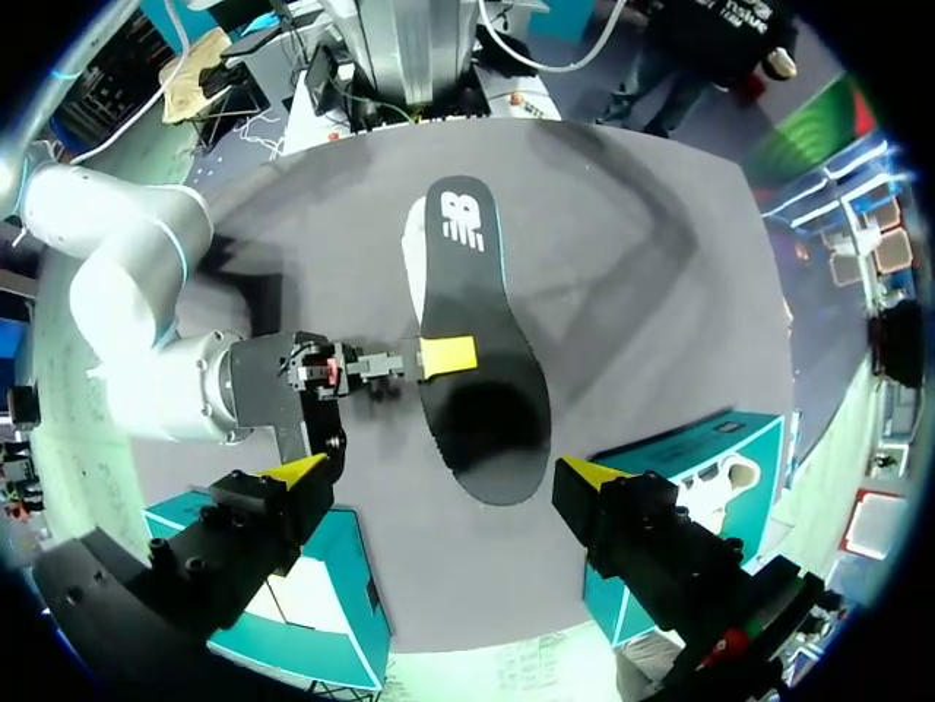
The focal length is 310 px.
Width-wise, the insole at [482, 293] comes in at 2.9 inches.
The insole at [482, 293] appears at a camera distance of 8.6 inches.
